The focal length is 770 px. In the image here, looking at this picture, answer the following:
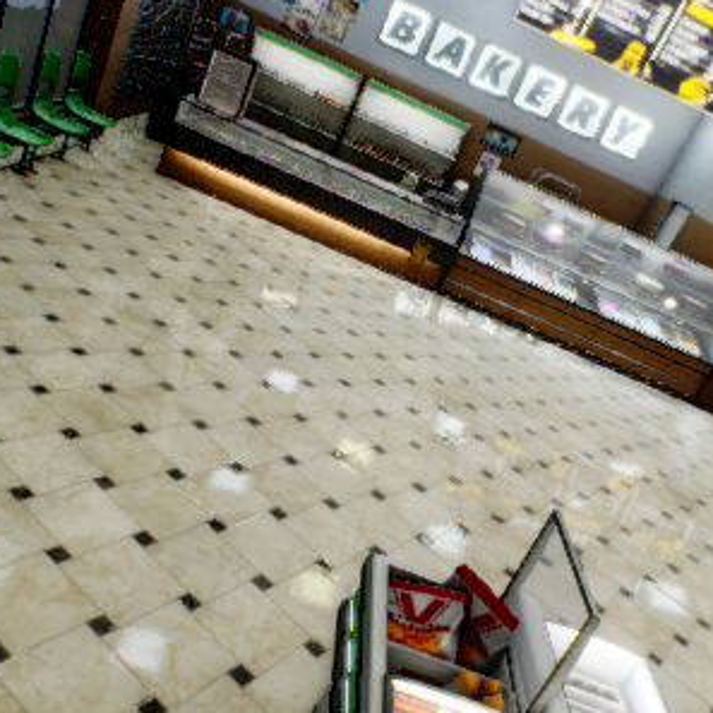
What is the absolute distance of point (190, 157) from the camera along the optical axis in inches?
388

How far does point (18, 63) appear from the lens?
717 cm

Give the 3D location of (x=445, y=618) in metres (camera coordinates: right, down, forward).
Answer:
(0.33, 0.98, 2.85)

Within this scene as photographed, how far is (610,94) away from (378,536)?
12.3m

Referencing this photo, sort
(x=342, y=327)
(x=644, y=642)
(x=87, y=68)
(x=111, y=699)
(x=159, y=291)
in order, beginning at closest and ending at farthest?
(x=111, y=699), (x=644, y=642), (x=159, y=291), (x=342, y=327), (x=87, y=68)

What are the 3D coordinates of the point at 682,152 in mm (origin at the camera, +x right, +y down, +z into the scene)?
(6145, -3814, 14600)

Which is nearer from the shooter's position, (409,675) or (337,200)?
(409,675)

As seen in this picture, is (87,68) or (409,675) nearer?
(409,675)

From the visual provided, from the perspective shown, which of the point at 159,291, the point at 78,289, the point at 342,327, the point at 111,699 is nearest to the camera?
the point at 111,699

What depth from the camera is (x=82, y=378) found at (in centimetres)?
484

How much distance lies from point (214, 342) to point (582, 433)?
3.96m

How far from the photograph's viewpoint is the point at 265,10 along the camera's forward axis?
1409 cm

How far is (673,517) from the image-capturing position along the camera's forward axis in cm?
688

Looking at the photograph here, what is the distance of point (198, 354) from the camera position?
19.1ft

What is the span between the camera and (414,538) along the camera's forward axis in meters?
4.78

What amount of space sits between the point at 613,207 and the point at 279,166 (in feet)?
26.2

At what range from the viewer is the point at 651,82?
10.5m

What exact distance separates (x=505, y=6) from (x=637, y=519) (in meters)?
10.7

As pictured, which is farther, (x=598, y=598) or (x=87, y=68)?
(x=87, y=68)

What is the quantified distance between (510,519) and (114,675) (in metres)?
3.28

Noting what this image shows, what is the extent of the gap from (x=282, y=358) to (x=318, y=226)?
13.5 feet

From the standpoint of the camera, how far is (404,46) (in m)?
14.2

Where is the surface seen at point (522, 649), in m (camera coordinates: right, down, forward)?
(0.61, 1.08, 2.79)
